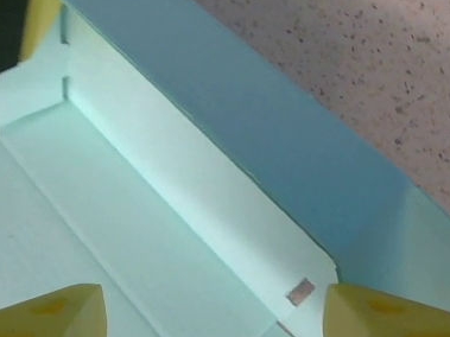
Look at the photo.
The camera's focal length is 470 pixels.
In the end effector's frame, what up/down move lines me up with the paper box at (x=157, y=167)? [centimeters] The up/down move of the end effector in its own frame that lines it up with the paper box at (x=157, y=167) is 3.1 centimeters down.
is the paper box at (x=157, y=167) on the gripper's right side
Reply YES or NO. NO
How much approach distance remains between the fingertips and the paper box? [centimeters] The approach-axis offset between the TCP and the paper box is 10.7 centimeters.
